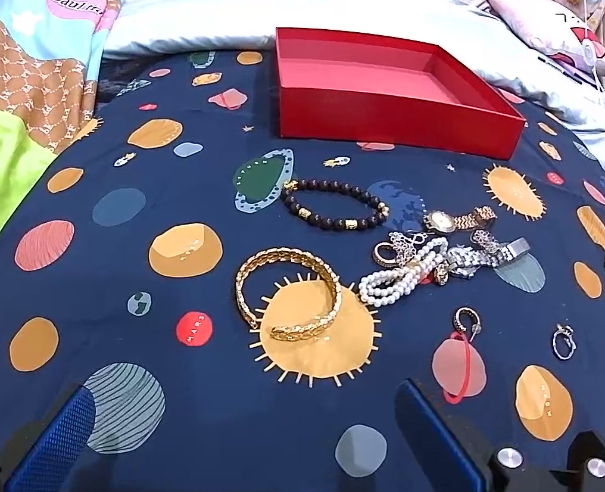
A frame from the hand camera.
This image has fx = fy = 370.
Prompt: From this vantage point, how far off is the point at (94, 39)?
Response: ~43.6 centimeters.

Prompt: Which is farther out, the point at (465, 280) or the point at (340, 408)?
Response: The point at (465, 280).

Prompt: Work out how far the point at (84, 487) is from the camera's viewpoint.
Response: ~11.5 centimeters.

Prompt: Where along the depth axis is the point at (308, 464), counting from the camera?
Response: ~14.0 centimeters.

